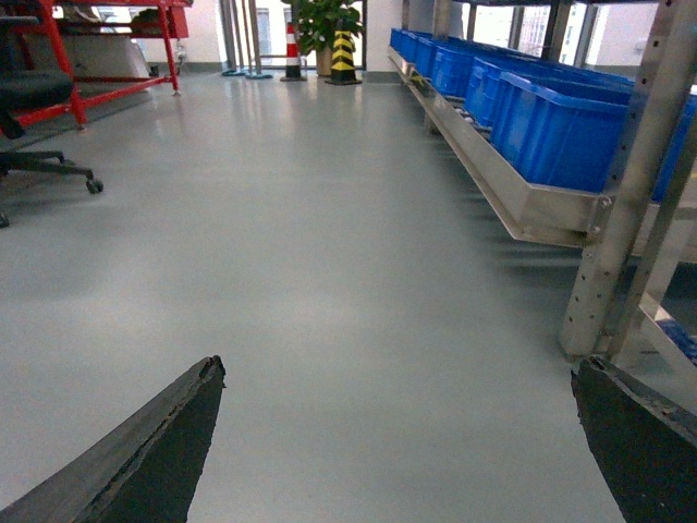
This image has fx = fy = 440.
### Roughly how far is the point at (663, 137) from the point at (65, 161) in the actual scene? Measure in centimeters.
222.8 centimeters

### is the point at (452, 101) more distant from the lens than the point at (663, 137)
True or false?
true

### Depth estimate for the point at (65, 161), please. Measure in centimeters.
196.4 centimeters

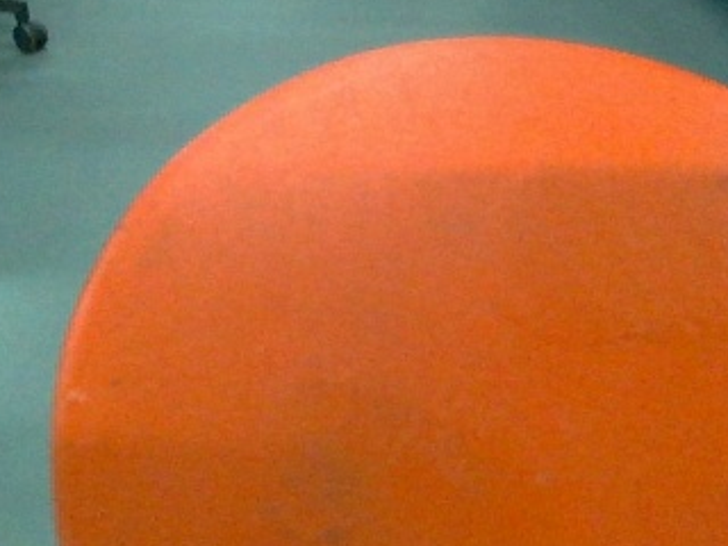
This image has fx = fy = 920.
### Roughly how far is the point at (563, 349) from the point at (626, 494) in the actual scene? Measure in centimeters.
1.2 centimeters

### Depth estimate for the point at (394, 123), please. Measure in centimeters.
8.7 centimeters

